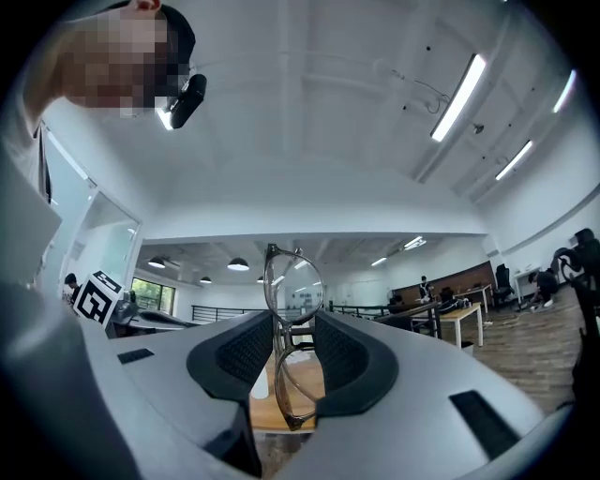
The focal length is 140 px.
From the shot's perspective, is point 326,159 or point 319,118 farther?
point 326,159

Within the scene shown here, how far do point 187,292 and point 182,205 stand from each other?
6258 mm

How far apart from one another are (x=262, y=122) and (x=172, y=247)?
5315 millimetres

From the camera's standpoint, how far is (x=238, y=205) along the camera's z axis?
198.5cm

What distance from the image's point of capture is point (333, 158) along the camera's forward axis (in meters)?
2.479

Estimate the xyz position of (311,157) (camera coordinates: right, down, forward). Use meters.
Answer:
(0.245, -1.593, 2.471)

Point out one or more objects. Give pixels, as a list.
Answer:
- glasses (292, 320)

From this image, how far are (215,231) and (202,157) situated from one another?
1661 mm

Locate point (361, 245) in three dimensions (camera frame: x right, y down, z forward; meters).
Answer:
(2.716, 0.164, 5.860)

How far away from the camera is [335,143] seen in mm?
2197

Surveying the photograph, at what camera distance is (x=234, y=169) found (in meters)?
2.277

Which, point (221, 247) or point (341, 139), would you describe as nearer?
point (341, 139)

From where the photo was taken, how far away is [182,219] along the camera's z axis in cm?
185.2

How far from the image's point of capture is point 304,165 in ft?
7.801

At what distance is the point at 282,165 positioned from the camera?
234.5 cm

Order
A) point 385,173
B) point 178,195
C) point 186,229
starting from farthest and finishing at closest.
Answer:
point 385,173 > point 178,195 > point 186,229

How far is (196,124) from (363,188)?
3048 millimetres

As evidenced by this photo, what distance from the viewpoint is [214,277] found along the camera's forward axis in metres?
6.630
